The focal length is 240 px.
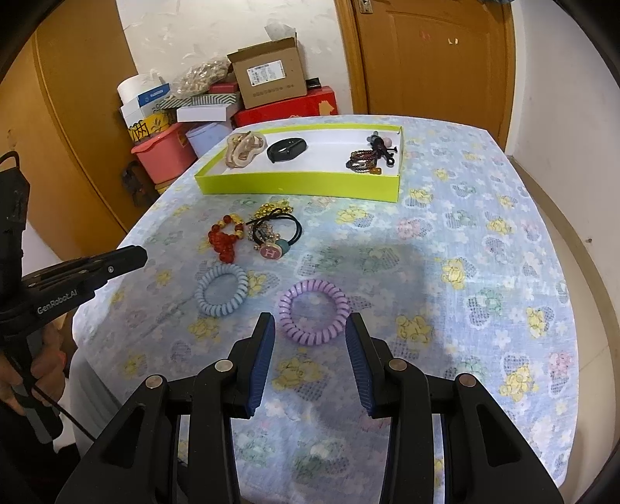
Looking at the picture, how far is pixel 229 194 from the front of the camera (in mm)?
309

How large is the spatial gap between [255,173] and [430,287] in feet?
0.722

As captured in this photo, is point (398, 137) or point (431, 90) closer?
point (398, 137)

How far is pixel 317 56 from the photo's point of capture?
72.0cm

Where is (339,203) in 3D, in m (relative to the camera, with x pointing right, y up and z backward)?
(0.033, 0.060, -0.249)

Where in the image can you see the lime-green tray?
(298, 185)

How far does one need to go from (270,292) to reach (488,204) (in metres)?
0.254

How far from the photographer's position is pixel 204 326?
0.183 metres

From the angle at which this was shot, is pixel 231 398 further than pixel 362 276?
No

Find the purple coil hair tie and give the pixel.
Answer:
(313, 312)

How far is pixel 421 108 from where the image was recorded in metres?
0.845

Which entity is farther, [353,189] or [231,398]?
[353,189]

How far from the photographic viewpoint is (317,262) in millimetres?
204

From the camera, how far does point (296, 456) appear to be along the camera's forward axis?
11.0 cm

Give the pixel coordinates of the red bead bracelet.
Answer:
(225, 239)

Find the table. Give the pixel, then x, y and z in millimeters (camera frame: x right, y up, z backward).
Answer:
[484,271], at (150, -10, -163)

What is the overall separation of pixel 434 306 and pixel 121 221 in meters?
1.010

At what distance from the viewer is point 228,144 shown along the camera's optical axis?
0.336 meters

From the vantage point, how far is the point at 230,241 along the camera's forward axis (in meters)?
0.234

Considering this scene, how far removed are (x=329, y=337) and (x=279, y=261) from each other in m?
0.086

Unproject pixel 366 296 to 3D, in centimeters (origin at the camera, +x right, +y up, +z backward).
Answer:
(4.4, -2.8, -17.5)
